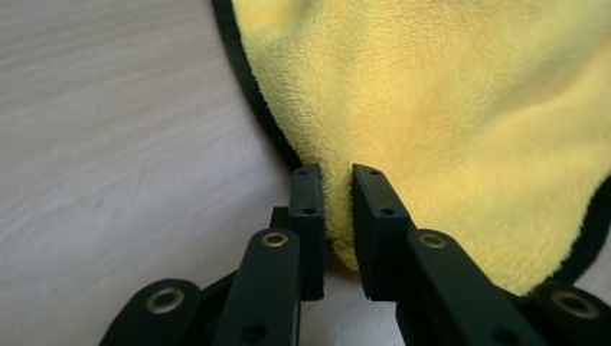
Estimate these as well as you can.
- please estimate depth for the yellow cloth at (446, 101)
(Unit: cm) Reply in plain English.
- The camera is 13.9 centimetres from the yellow cloth at (446, 101).
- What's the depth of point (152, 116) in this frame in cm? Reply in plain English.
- 12.6 centimetres.
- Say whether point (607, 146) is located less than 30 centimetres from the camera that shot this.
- yes
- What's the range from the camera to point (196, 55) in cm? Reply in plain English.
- 14.3 centimetres or so.
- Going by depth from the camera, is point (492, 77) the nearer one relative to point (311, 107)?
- no
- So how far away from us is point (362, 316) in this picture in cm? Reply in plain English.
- It's roughly 11.0 centimetres from the lens.
